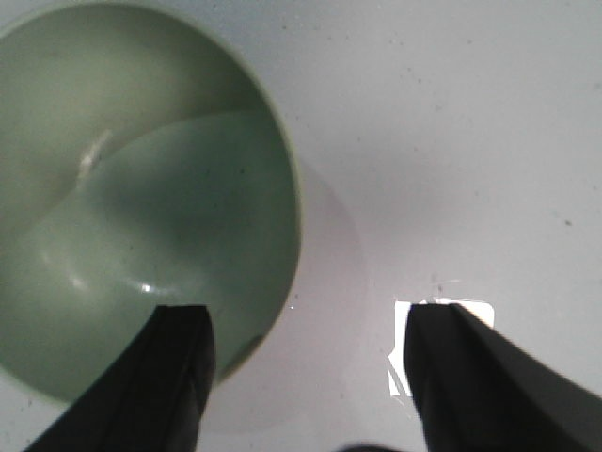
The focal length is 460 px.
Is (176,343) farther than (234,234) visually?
No

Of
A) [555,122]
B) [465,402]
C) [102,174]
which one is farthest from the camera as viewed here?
[102,174]

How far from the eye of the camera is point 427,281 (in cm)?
20.5

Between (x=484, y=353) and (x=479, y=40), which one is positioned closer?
(x=484, y=353)

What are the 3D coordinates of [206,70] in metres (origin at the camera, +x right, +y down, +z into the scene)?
(-0.037, -0.058, 0.186)

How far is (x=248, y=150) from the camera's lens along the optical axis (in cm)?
20.8

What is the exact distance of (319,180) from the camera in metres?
0.208

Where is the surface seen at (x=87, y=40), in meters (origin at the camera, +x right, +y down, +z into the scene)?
(-0.079, -0.065, 0.175)

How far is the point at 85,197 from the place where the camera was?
0.717 ft

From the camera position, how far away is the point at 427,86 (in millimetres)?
201

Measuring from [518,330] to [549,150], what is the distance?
78mm

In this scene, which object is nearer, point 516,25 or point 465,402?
point 465,402

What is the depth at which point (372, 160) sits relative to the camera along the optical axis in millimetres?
205

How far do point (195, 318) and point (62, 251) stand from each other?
5.39 inches

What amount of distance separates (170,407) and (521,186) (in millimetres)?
173

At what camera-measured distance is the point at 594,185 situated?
0.196 metres

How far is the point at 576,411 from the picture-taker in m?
0.071

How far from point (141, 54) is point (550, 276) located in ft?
0.627

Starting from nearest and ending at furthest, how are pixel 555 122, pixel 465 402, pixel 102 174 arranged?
pixel 465 402
pixel 555 122
pixel 102 174

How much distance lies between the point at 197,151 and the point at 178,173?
1.4 centimetres

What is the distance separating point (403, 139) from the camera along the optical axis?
20.3 cm

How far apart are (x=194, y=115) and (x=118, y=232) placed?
0.215 feet

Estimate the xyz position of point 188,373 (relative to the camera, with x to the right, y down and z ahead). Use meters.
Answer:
(-0.021, 0.031, 0.090)
